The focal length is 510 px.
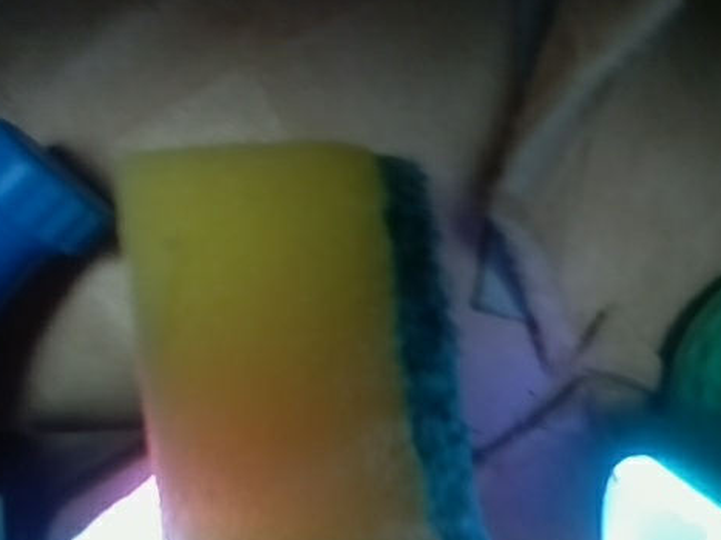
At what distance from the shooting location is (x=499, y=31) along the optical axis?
0.255ft

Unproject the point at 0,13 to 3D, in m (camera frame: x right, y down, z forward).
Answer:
(-0.056, -0.040, 0.076)

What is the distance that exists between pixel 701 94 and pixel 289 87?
64mm

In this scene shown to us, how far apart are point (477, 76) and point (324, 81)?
23 mm

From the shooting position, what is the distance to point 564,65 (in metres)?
0.073

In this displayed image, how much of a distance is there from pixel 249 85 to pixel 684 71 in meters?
0.067

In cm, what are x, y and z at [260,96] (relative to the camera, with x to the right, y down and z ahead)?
(-1.5, -2.6, 7.7)

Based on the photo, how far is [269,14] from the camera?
77 millimetres

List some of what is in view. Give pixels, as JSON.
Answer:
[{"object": "green sponge", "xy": [289, 374]}]

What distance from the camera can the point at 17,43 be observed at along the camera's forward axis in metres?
0.076

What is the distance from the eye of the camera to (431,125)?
0.255 ft

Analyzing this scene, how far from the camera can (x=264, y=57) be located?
0.253 feet

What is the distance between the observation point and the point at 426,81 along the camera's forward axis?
0.254 ft

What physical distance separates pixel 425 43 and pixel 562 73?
0.021m

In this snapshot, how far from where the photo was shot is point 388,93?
0.077 metres
